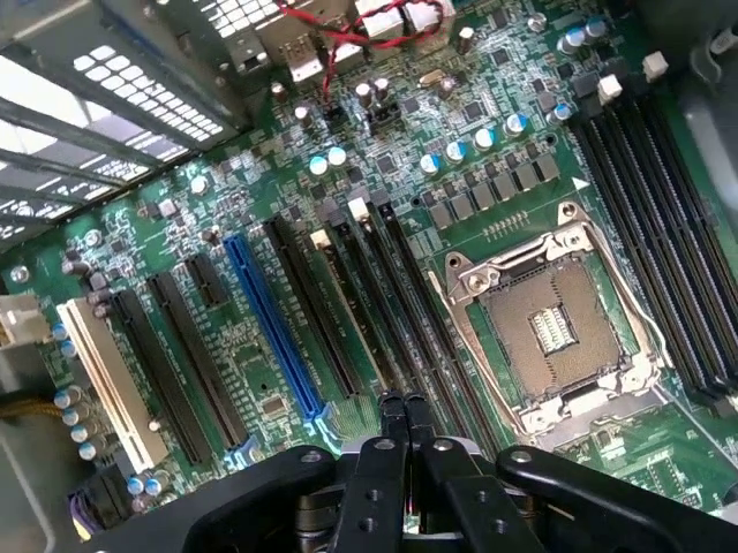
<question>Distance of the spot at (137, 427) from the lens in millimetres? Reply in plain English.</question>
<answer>About 208 mm from the camera.</answer>
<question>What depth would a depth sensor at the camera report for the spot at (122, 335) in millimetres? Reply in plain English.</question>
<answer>About 219 mm.</answer>
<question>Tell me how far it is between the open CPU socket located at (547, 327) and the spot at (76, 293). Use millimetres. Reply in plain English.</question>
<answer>I'd say 224 mm.</answer>
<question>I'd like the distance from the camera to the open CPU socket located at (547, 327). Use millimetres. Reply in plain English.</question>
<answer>The depth is 208 mm.</answer>
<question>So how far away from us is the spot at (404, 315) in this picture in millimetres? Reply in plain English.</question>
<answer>About 207 mm from the camera.</answer>
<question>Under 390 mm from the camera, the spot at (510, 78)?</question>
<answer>Yes</answer>
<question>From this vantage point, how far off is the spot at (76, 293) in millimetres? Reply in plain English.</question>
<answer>Close to 218 mm.</answer>
